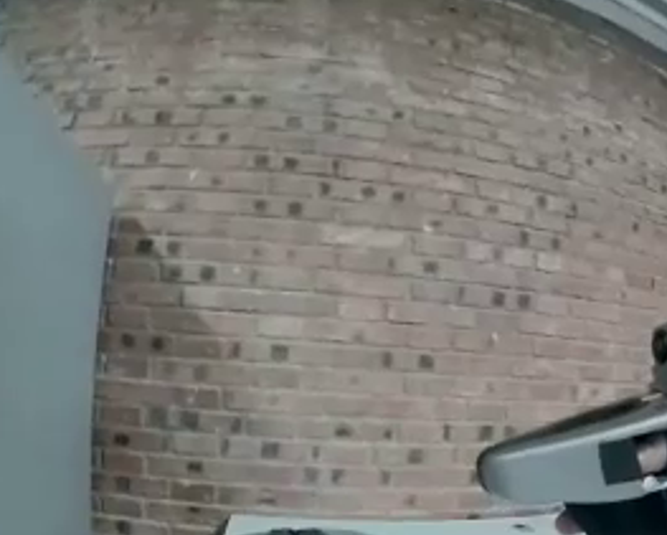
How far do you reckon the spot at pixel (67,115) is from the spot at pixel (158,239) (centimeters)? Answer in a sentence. The spot at pixel (67,115) and the spot at pixel (158,239) are 48.5 cm apart.
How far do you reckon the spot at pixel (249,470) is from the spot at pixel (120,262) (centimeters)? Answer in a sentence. The spot at pixel (249,470) and the spot at pixel (120,262) are 60.7 cm apart.
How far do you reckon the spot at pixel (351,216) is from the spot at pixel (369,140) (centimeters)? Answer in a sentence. The spot at pixel (351,216) and the spot at pixel (369,140) are 22.6 cm apart.
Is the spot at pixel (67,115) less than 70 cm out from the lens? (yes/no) no
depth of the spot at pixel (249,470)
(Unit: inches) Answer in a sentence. The spot at pixel (249,470) is at a depth of 32.0 in.
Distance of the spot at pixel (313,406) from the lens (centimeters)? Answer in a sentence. The distance between the lens and the spot at pixel (313,406) is 87.3 cm.
